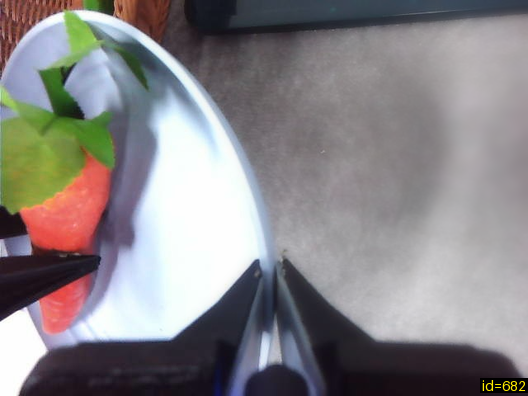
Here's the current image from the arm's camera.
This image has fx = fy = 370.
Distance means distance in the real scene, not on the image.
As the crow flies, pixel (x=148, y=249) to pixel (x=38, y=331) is 0.08 m.
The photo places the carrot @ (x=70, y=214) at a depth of 0.17 m.
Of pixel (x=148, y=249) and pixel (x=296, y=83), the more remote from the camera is pixel (x=296, y=83).
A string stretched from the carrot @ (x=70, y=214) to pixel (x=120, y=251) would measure 0.04 m.
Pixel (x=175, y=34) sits 0.31 m from the camera.
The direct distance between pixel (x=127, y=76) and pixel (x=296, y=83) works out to 0.12 m.
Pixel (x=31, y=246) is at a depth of 0.21 m.
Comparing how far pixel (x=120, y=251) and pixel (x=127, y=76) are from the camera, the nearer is pixel (x=127, y=76).
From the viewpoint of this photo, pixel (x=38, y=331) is 0.20 m away.
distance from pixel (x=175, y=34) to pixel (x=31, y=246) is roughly 0.20 m
